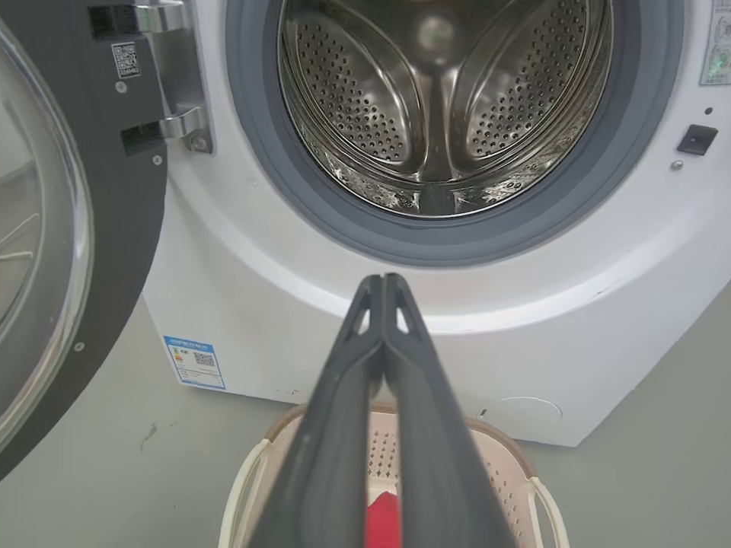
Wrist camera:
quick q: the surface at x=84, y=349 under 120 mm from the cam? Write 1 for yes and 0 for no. 0
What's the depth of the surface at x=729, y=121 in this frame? About 257 mm.
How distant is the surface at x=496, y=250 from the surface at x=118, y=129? About 326 mm.
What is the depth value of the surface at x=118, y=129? About 259 mm.
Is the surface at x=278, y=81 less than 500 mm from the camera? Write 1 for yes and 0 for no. 1
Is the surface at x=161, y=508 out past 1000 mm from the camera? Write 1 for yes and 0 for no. 0
